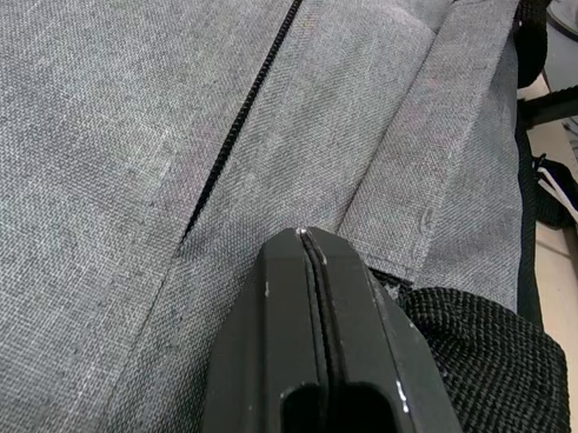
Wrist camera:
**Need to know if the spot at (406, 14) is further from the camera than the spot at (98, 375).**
yes

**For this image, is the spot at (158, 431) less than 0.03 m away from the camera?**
no

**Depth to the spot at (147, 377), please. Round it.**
0.08 m

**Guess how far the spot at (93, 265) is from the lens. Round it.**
0.08 m

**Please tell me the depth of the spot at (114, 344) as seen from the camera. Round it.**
0.08 m

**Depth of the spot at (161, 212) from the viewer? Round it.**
0.09 m

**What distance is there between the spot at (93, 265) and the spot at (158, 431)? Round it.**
0.03 m

